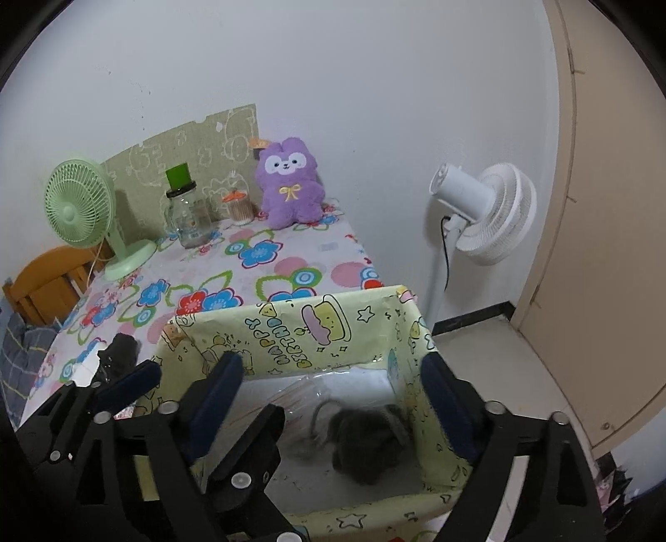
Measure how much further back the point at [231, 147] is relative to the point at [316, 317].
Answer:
From the viewpoint, the point at [231, 147] is farther than the point at [316, 317] by approximately 33.9 centimetres.
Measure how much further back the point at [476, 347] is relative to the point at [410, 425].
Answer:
From the viewpoint, the point at [476, 347] is farther than the point at [410, 425] by approximately 89.5 centimetres.
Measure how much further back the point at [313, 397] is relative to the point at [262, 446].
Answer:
From the viewpoint, the point at [313, 397] is farther than the point at [262, 446] by approximately 12.8 centimetres.
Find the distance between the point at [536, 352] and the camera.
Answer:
The camera is separated from the point at [536, 352] by 93.0 centimetres.
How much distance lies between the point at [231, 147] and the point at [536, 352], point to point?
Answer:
The 3D distance between the point at [231, 147] and the point at [536, 352] comes to 147.6 centimetres.
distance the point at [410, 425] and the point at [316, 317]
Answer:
The distance from the point at [410, 425] to the point at [316, 317] is 11.0 centimetres.
